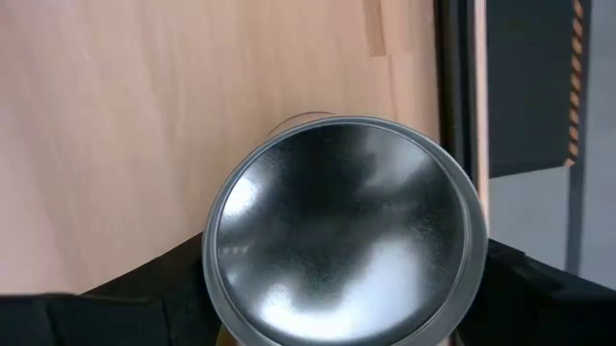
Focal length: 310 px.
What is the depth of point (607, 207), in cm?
119.6
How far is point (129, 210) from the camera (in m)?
0.191
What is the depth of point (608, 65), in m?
1.102
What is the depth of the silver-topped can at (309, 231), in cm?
7.8
